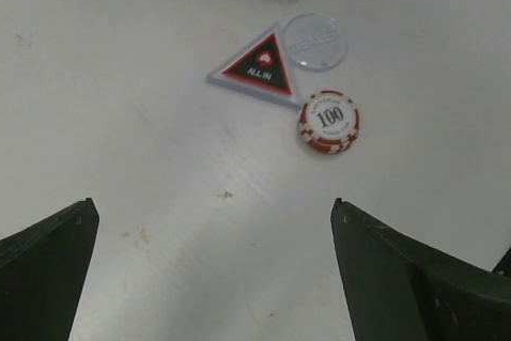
- Is the gripper more to the left than the poker chip @ (328, 118) is?
[A] No
[B] Yes
- B
- Is the gripper to the left of the triangular marker @ (254, 72) in the image?
[A] Yes
[B] No
- A
- How far must I push the gripper forward so the fingertips line up with the poker chip @ (328, 118)?
[A] 5 in
[B] 2 in
- A
- Question for the scene: gripper goes 3 in ahead in its facing direction — is the triangular marker @ (254, 72) still beyond it?
[A] Yes
[B] No
- A
